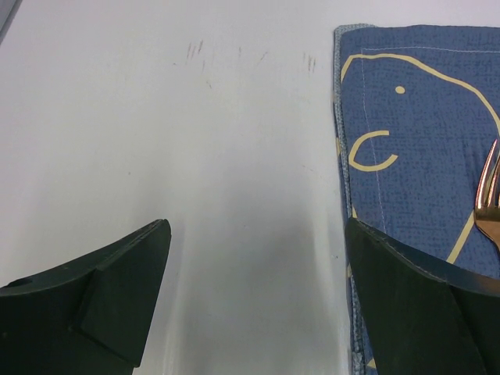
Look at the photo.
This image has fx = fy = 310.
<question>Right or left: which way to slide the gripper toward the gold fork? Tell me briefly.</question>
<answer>Going by the photo, right.</answer>
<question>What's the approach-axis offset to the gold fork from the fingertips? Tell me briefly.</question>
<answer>26 millimetres from the fingertips.</answer>
